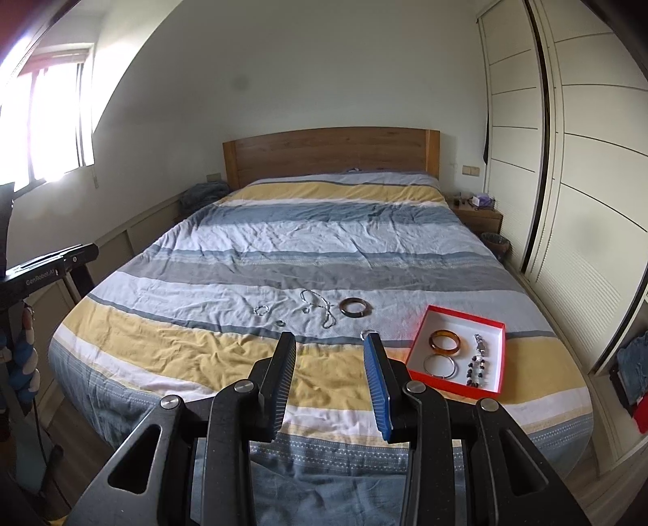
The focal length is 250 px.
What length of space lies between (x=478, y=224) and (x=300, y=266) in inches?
60.45

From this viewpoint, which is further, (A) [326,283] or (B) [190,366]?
(A) [326,283]

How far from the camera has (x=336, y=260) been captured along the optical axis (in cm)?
87.1

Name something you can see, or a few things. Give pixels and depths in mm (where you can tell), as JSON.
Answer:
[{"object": "ring", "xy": [280, 323]}, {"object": "dark bangle", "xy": [355, 306]}, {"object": "beaded strand", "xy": [477, 366]}, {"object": "silver bangle", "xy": [440, 365]}, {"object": "striped bed", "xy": [324, 243], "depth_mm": 1004}, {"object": "chain", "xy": [327, 309]}]

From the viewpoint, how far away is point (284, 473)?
11.47 inches

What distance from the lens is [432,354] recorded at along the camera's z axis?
0.487 meters

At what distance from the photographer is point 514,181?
1.361 meters

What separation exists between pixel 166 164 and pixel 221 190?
0.606 meters

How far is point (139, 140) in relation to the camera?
4.480ft

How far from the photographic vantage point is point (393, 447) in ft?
1.044

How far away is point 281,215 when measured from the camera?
4.385ft

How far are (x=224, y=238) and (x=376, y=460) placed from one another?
108.9cm

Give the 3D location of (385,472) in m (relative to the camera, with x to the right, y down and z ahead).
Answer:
(0.087, 0.306, 0.292)

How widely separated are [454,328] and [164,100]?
2689mm

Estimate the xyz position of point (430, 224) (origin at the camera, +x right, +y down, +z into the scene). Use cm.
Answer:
(49.8, -25.3, 114.4)

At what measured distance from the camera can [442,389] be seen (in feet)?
1.330

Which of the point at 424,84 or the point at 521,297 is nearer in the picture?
the point at 521,297

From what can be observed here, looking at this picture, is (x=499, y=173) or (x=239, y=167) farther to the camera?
(x=239, y=167)
